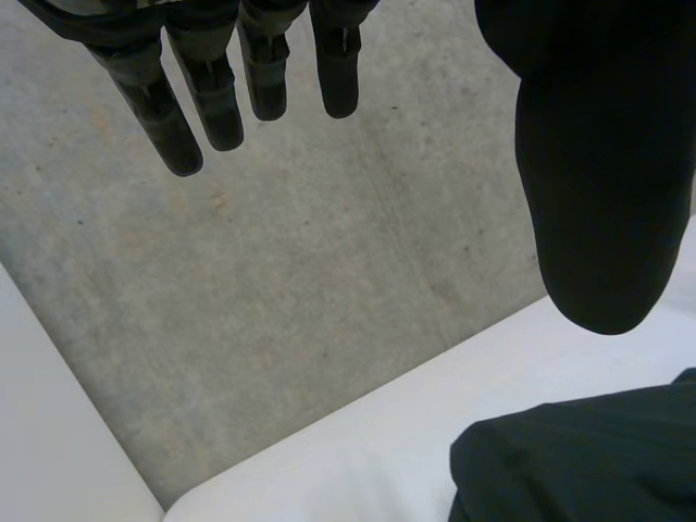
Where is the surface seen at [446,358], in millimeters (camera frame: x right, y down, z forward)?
(173, 167, 758)

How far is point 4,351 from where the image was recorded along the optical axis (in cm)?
54.9

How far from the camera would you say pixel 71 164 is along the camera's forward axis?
62.8cm

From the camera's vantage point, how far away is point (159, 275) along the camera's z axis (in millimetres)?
675

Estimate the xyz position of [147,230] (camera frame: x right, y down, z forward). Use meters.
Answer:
(-0.314, -0.054, 0.662)

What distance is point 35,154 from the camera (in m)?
0.616

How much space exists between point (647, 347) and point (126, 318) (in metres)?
0.781

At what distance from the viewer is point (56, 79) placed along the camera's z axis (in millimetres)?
609

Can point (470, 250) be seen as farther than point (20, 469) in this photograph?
Yes

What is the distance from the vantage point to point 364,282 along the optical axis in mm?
742

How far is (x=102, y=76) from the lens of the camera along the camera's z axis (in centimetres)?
62.0

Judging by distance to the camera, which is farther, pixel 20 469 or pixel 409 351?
pixel 409 351

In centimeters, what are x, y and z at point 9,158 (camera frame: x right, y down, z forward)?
(-49.0, -15.4, 61.0)

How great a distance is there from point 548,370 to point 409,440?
0.225m

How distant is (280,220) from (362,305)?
0.204m

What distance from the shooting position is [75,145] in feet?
2.051

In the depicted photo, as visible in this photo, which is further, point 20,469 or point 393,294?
point 393,294

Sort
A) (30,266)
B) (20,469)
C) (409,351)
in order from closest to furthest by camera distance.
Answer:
(20,469)
(30,266)
(409,351)

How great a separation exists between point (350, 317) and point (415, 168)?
28.1 cm

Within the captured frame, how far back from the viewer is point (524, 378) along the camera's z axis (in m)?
0.616

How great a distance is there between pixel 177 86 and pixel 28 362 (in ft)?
1.466

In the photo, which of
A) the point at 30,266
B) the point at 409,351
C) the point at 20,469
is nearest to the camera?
the point at 20,469

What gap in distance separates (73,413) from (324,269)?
43.1 cm
